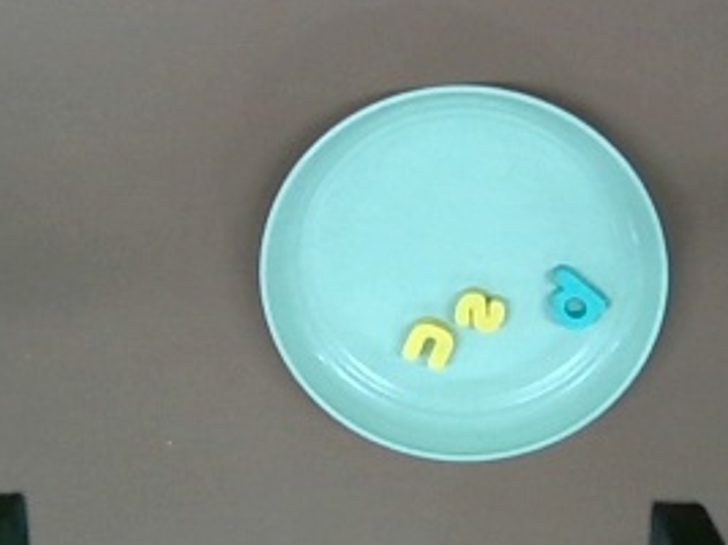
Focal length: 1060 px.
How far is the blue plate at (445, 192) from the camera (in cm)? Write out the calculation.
True size ~ 19.8 cm
Opposite edges: (260, 273), (666, 273)
Apparent size = 666 - 260 = 406 px
Depth = focal length * true size / apparent size = 1060 * 19.8 / 406 = 51.7 cm
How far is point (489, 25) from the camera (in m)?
0.50
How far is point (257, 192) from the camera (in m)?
0.53
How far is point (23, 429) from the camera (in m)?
0.58
